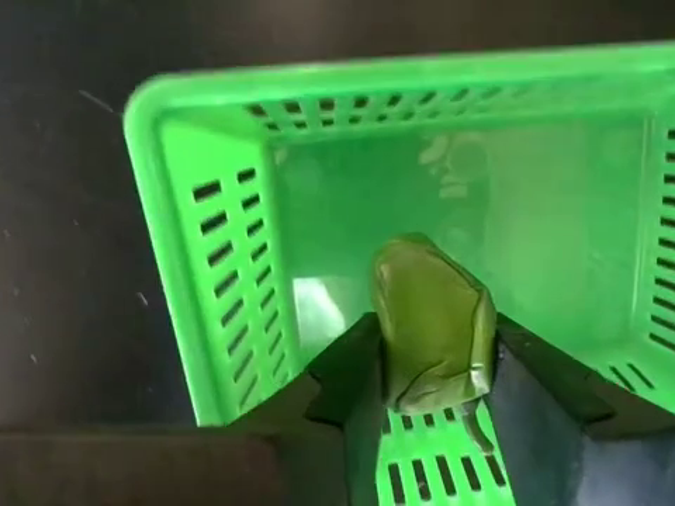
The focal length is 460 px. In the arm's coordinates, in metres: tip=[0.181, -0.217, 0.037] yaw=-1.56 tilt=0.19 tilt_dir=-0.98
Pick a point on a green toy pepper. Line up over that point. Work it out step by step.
Green toy pepper: at (432, 300)
Going straight down, the gripper lands at: (438, 336)
Error right in the picture ≈ -0.005 m
Error up in the picture ≈ 0.015 m
Picture right, in the arm's axes = (cos(yaw), sin(yaw)) = (cos(-1.56), sin(-1.56)) = (0.011, -1.000)
Picture up, in the arm's axes = (-sin(yaw), cos(yaw)) = (1.000, 0.011)
Move = error right × picture right + error up × picture up = -0.005 × (0.011, -1.000) + 0.015 × (1.000, 0.011) = (0.015, 0.005) m
Goal = tip + move = (0.181, -0.217) + (0.015, 0.005) = (0.196, -0.212) m
Distance to move = √(0.015² + 0.005²) = 0.016 m
Already lined up (within 0.02 m)? 0.016 < 0.02, so yes
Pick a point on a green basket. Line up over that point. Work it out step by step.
Green basket: at (616, 173)
Going straight down, the gripper lands at: (438, 336)
Error right in the picture ≈ 0.072 m
Error up in the picture ≈ 0.035 m
Picture right, in the arm's axes = (cos(yaw), sin(yaw)) = (cos(-1.56), sin(-1.56)) = (0.011, -1.000)
Picture up, in the arm's axes = (-sin(yaw), cos(yaw)) = (1.000, 0.011)
Move = error right × picture right + error up × picture up = 0.072 × (0.011, -1.000) + 0.035 × (1.000, 0.011) = (0.036, -0.072) m
Goal = tip + move = (0.181, -0.217) + (0.036, -0.072) = (0.217, -0.289) m
Distance to move = √(0.036² + (-0.072)²) = 0.080 m
Already lined up (within 0.02 m)? 0.080 ≥ 0.02, so no
